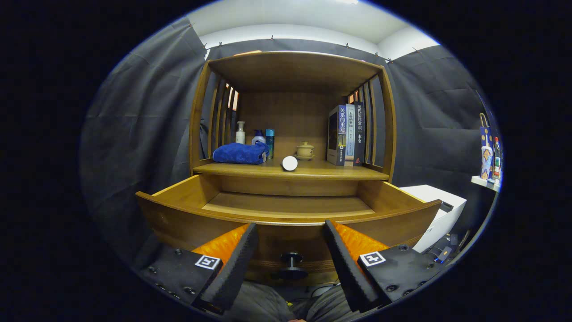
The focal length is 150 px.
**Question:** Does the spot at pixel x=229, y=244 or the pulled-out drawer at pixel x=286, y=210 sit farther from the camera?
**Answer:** pulled-out drawer at pixel x=286, y=210

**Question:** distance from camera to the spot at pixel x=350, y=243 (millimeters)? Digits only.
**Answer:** 96

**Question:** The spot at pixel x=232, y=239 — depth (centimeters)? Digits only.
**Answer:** 10.6

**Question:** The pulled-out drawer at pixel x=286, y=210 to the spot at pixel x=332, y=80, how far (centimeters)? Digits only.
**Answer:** 58.5

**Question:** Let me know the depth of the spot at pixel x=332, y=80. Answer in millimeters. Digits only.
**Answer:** 484

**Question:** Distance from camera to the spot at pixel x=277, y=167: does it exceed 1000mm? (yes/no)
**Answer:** no

